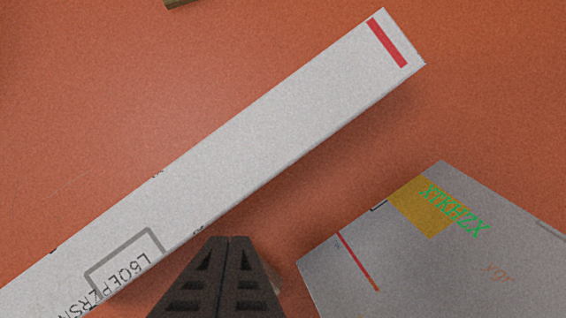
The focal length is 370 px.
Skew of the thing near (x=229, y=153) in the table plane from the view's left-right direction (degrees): 36
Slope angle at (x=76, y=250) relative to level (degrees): 0
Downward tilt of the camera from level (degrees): 88
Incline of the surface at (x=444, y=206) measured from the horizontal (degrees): 60
